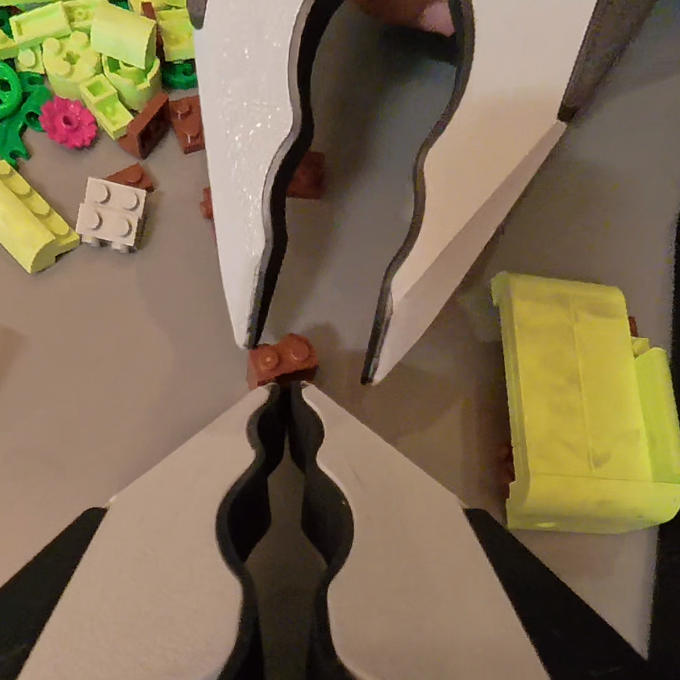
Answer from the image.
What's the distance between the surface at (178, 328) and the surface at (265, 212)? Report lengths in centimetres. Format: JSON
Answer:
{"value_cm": 5.0}
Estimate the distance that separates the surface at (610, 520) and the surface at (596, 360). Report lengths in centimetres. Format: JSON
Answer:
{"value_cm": 3.9}
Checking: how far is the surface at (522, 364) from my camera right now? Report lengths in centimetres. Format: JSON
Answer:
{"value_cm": 15.1}
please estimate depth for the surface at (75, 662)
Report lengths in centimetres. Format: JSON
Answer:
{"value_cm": 6.3}
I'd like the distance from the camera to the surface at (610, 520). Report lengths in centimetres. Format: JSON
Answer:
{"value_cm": 14.7}
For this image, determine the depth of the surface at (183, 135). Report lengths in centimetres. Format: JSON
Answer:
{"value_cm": 19.0}
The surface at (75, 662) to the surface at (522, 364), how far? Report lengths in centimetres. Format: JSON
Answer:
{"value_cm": 11.9}
